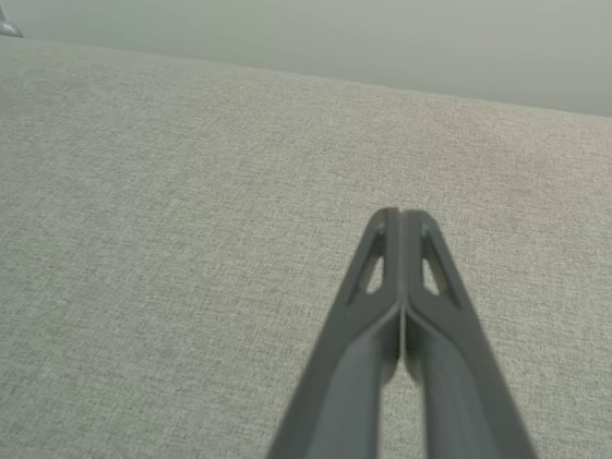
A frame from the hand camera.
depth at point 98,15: 75.9 cm
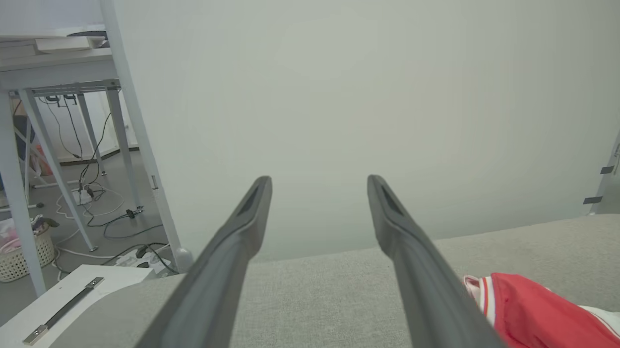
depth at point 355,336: 27.2 cm
